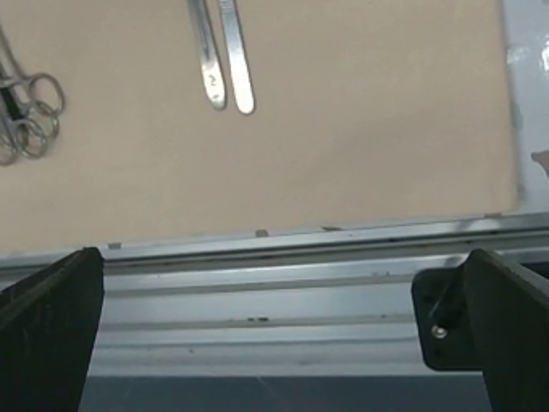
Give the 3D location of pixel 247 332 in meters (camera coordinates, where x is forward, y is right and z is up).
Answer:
(0.451, -0.019, -0.088)

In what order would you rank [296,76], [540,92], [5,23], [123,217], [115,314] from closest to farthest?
[540,92], [296,76], [5,23], [123,217], [115,314]

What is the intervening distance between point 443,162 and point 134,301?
247mm

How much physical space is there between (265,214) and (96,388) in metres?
0.232

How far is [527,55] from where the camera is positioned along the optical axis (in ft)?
1.049

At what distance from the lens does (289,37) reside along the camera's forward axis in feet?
1.149

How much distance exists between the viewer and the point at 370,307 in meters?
0.412

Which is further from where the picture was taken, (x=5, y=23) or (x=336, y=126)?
(x=5, y=23)

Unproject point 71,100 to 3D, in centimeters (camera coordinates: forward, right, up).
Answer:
(41.0, -13.1, 6.8)

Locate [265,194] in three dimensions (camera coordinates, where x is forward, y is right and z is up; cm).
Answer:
(39.8, -0.5, 0.7)

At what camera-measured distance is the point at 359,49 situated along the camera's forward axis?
34.2 centimetres

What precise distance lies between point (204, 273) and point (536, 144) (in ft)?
0.753

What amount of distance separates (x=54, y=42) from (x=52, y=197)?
11.2 centimetres

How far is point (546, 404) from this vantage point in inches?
4.05

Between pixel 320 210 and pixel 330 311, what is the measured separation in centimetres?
7.4

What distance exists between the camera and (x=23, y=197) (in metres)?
0.457

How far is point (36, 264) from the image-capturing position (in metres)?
0.484

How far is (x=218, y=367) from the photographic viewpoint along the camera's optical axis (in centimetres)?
47.3

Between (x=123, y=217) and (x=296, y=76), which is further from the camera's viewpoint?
(x=123, y=217)

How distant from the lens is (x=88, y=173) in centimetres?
43.1

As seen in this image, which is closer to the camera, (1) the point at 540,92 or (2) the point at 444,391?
(1) the point at 540,92

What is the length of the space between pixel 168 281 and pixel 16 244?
0.124 m

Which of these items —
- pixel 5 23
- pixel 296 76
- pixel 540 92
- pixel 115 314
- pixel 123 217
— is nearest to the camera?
pixel 540 92
